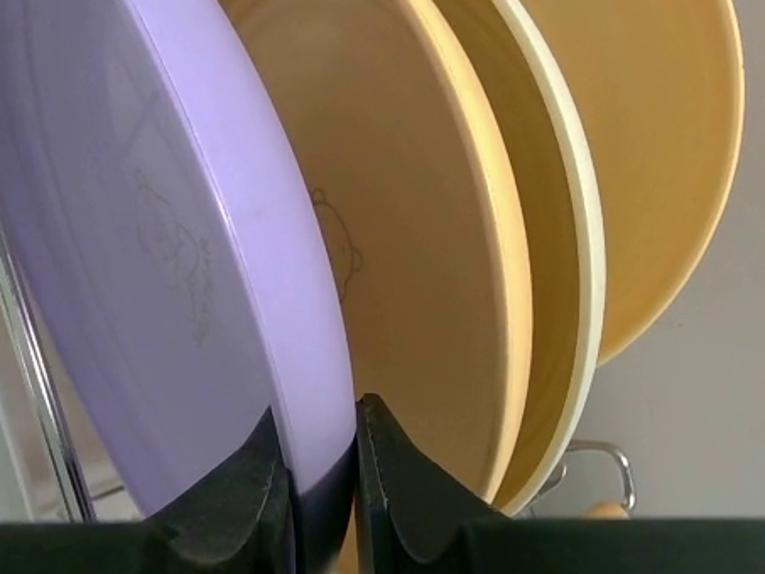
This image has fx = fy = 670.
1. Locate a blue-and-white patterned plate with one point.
I can't answer that: there isn't a blue-and-white patterned plate in the photo.
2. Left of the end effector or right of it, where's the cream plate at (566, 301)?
Right.
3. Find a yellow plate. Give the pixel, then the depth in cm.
(411, 233), 15.7cm
